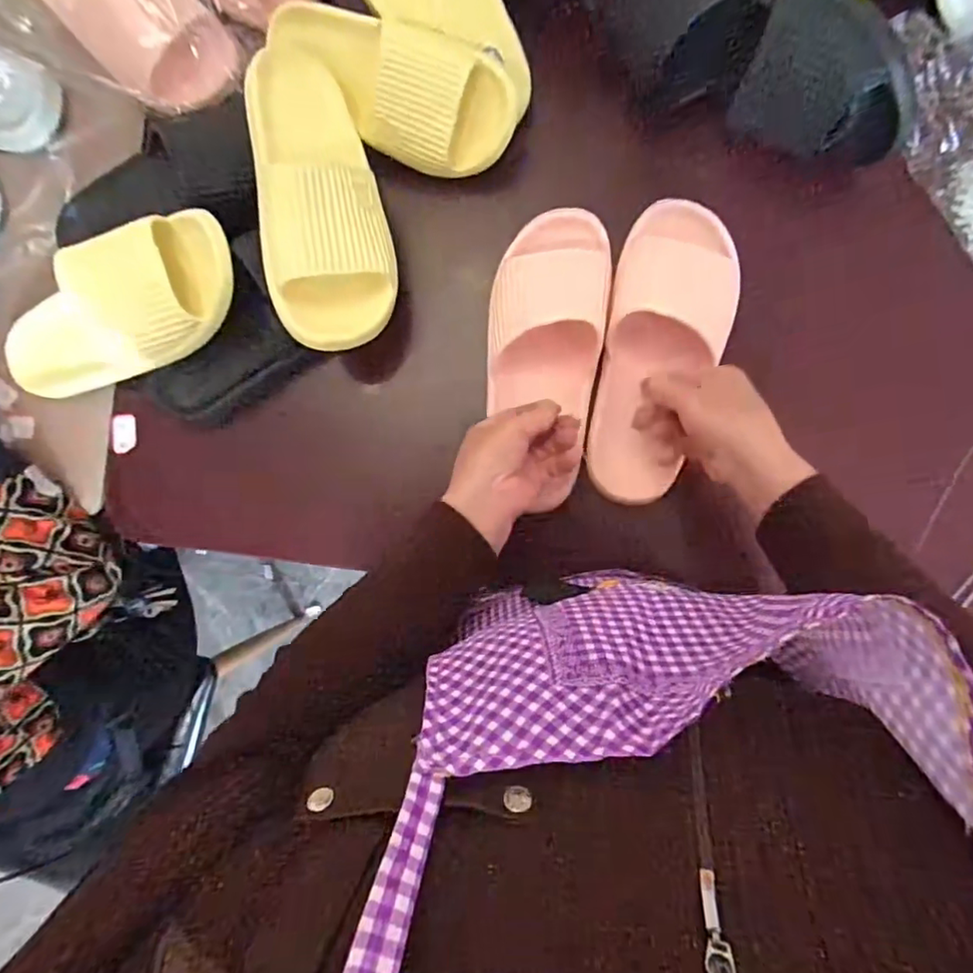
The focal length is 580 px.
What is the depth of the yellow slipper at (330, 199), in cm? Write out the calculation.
Opposite edges: (292, 50), (342, 351)
Real size across the view ≈ 25.4 cm
Size in the image = √((342 − 292)² + (351 − 50)²) = 305 px
Distance = focal length × real size ÷ size in the image = 580 × 25.4 ÷ 305 = 48.3 cm
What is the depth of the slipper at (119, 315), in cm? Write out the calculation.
Opposite edges: (4, 348), (232, 263)
Real size across the view ≈ 21.6 cm
Size in the image = √((232 − 4)² + (348 − 263)²) = 243 px
Distance = focal length × real size ÷ size in the image = 580 × 21.6 ÷ 243 = 51.6 cm
